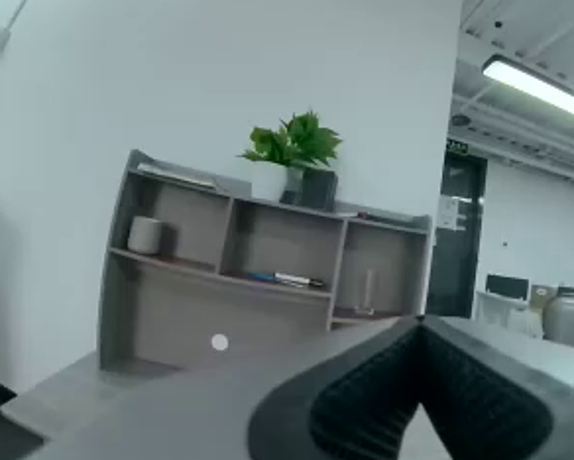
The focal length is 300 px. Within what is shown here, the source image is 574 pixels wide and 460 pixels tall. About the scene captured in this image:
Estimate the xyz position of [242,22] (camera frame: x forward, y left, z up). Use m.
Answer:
(0.957, 0.212, 0.712)

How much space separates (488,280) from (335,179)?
327.3 cm

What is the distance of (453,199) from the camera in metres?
3.327

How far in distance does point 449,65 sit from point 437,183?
19.74 inches

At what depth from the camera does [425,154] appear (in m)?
0.917

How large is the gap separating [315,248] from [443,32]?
3.281ft

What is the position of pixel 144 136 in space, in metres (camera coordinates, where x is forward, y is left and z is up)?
(0.970, 0.471, 0.275)

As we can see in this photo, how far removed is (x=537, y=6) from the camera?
1.061m

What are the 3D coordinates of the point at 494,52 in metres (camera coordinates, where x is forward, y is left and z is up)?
(1.575, -1.465, 1.351)

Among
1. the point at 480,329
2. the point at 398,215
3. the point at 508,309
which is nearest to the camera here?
the point at 480,329

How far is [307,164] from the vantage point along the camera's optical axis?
2.796ft

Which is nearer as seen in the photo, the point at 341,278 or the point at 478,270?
the point at 341,278

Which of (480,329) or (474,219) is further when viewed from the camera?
(474,219)

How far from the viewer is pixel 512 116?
2207mm

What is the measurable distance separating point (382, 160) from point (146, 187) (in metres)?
0.748

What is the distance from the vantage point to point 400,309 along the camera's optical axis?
2.989 ft

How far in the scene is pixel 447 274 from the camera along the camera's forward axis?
10.943ft

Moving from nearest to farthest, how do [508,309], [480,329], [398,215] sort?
[480,329] → [398,215] → [508,309]

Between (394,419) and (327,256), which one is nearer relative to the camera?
(394,419)

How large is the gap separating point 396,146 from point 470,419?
3.162 ft

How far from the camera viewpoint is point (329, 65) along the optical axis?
36.83 inches

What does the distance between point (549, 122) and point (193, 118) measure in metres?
3.340

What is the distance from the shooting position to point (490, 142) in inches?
117.99
